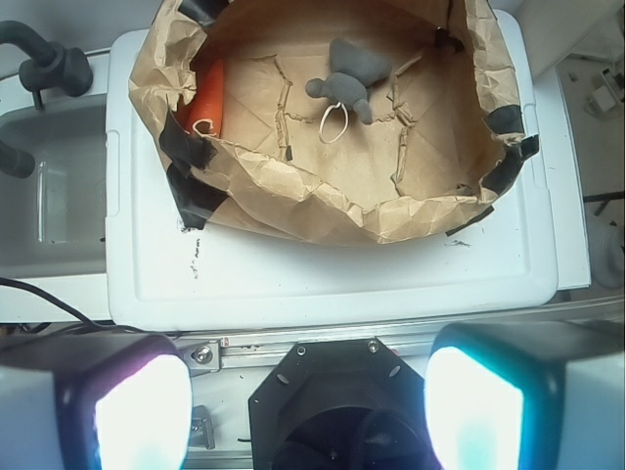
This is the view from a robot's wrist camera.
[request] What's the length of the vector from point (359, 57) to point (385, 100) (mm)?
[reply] 46 millimeters
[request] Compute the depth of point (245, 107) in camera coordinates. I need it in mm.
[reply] 295 millimeters
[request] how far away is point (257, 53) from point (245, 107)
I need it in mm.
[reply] 53 millimeters
